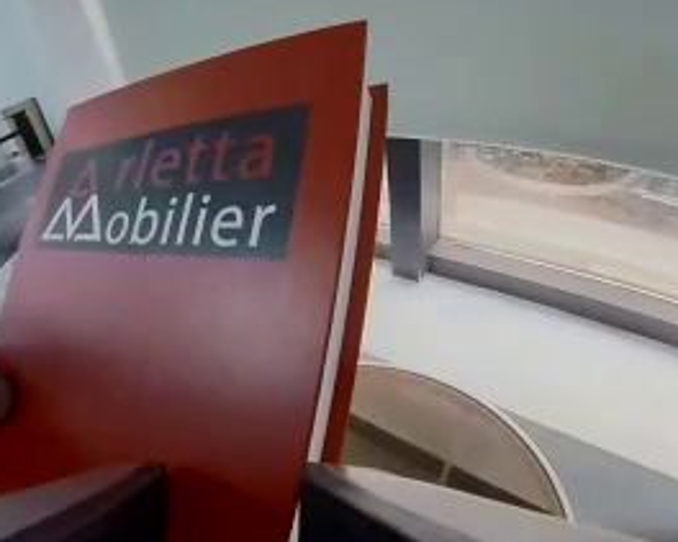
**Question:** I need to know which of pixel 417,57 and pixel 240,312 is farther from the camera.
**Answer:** Of the pair pixel 417,57 and pixel 240,312, the one farther out is pixel 417,57.

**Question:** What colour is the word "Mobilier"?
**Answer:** White

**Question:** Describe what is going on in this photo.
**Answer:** A book with the words "Arletta Mobilier" on its cover is held up close to the camera, between dark-tipped gripper fingers at the bottom edge. Behind it is a window with a pale blind partly lowered, a white ledge and a round table. Sandy ground can be seen outside.

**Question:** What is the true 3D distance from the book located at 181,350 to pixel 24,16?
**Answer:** A straight line from the book located at 181,350 to pixel 24,16 would be 137.4 cm long.

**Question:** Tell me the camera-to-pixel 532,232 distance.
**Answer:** Pixel 532,232 is at a depth of 88.3 cm.

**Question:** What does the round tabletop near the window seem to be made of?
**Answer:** Glass, it seems

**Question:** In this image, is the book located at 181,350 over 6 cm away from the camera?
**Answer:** Yes.

